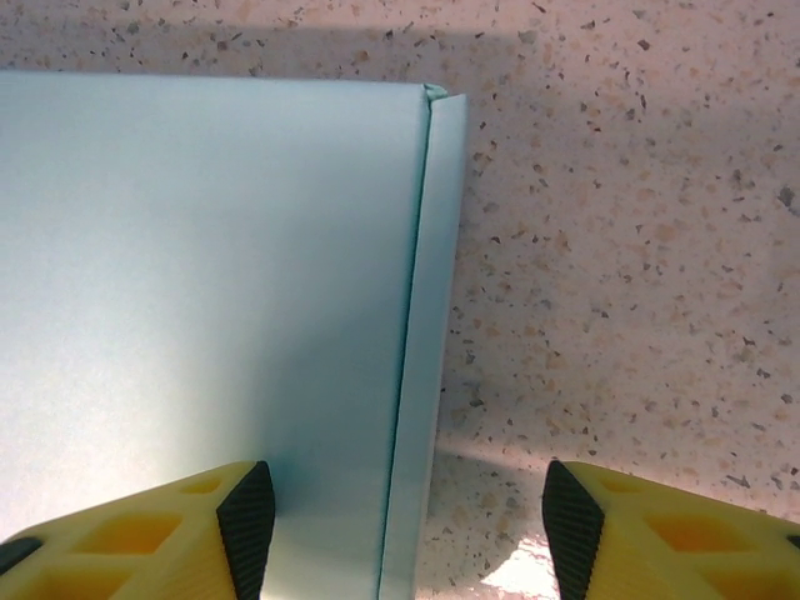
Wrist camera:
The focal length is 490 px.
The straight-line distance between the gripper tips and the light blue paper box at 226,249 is 5.8cm.
